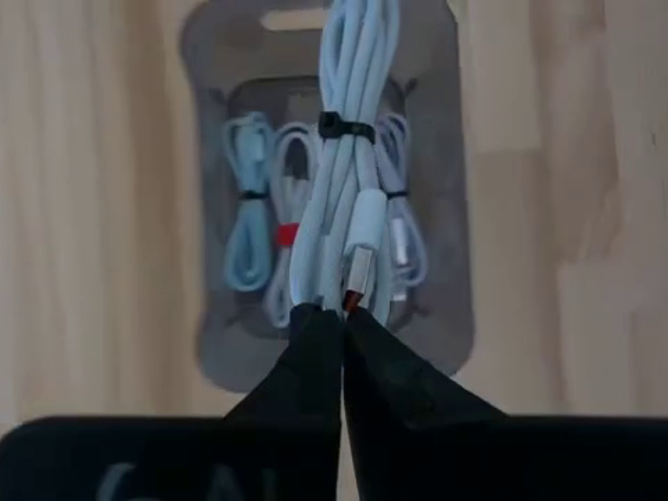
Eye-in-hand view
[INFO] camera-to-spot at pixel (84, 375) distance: 29.4 cm
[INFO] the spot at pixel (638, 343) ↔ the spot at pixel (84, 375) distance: 38.2 cm
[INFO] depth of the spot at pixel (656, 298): 32.4 cm
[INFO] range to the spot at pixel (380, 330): 9.2 cm
